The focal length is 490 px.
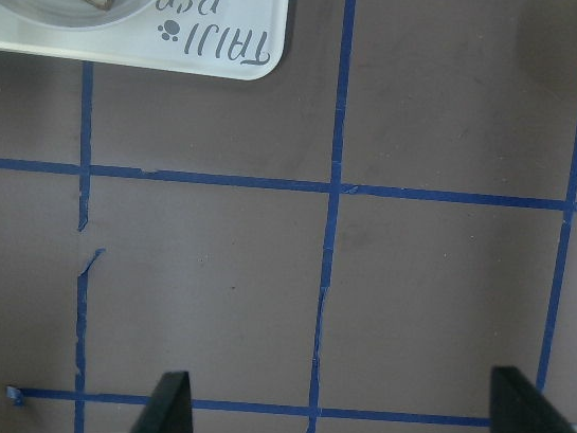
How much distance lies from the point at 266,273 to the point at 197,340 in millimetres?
99

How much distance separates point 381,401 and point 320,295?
13.4 centimetres

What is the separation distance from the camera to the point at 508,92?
464 millimetres

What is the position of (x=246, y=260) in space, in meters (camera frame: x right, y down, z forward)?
(-0.042, 0.045, 0.495)

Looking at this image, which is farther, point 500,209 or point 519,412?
point 500,209

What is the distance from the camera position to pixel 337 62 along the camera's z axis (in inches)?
18.17

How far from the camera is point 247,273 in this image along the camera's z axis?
498mm

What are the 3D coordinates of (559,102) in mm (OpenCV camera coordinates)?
(264, -111, 464)

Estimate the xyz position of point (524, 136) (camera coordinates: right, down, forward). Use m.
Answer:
(0.232, -0.079, 0.471)

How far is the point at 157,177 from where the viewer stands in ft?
1.57

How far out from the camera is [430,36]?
45.6cm

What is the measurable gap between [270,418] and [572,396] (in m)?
0.32

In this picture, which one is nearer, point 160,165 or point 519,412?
point 519,412

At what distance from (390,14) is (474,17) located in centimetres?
8.1

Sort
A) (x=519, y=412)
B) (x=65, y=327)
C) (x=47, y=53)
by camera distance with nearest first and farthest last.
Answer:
(x=519, y=412)
(x=47, y=53)
(x=65, y=327)

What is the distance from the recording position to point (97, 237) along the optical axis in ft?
1.60

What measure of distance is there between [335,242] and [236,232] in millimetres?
99

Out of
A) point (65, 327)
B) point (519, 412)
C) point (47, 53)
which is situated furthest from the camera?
point (65, 327)

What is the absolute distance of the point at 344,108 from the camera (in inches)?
18.46

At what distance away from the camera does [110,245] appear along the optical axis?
49.0 cm

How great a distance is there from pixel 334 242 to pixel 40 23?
33.6 cm

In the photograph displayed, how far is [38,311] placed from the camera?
50.4cm

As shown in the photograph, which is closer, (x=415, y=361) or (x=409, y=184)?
(x=409, y=184)
